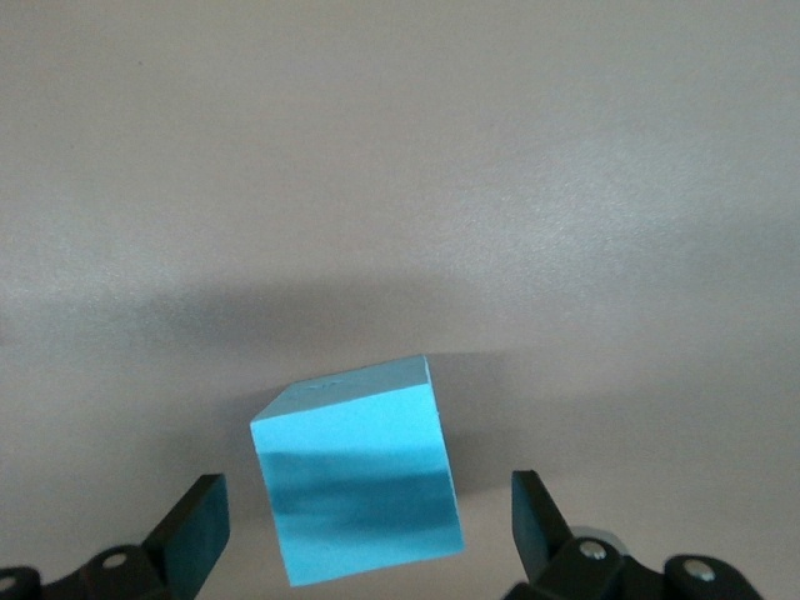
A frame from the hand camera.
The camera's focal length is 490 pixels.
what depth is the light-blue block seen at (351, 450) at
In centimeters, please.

Maybe 16.0 cm.

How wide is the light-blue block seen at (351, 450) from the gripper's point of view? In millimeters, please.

The light-blue block seen at (351, 450): about 60 mm.

